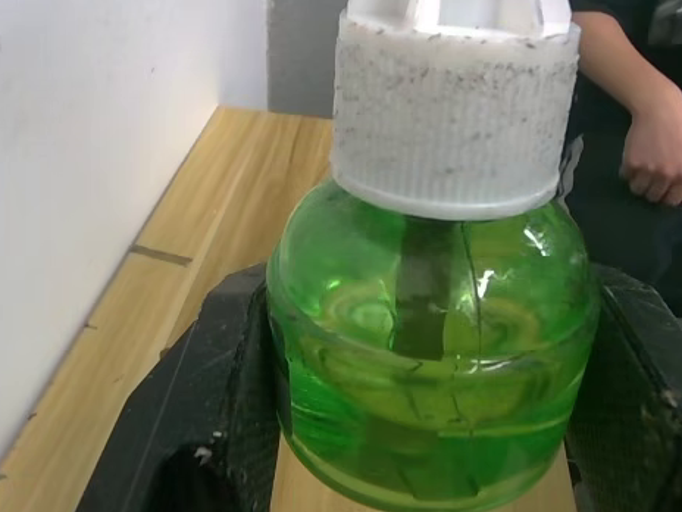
1. Is the point at <518, 439> more than 0.14 m from where the picture was taken?
No
2. Checking: how far is the point at <131, 290> from my camera right now? Roughly is fine.
The depth at the point at <131, 290> is 0.39 m.
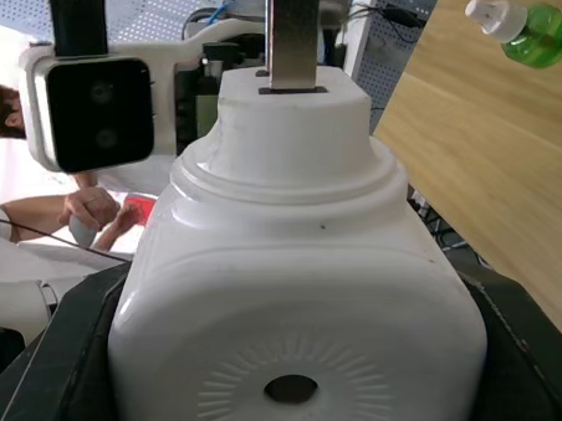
3. Is the point at <251, 344> more than 0.09 m from where the picture was taken?
No
4. Checking: how far is the point at <488, 172> from my camera right now? Roughly is fine.
The depth at the point at <488, 172> is 0.44 m.
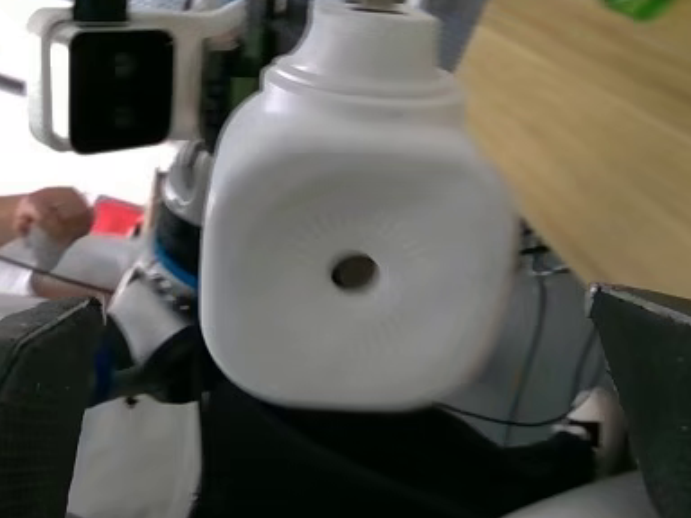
5. Is the point at <265, 24> more than 0.5 m from where the picture was taken?
No
6. Checking: how far is the point at <623, 177> from my camera right now? Roughly is fine.
The depth at the point at <623, 177> is 0.43 m.
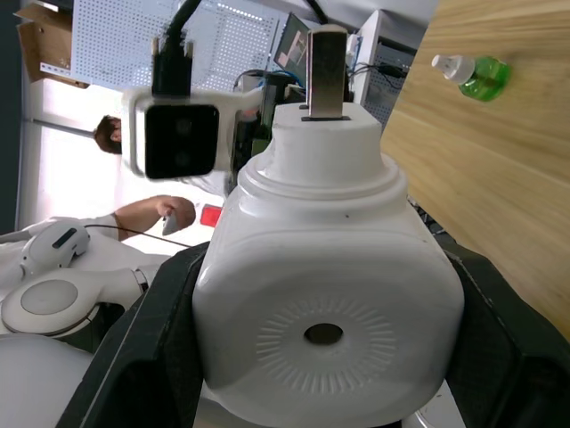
7. Is the point at <389, 366> more than 0.12 m from where the picture was taken?
No
8. Checking: how far is the point at <86, 298> from my camera right now? Roughly is fine.
The depth at the point at <86, 298> is 0.30 m.
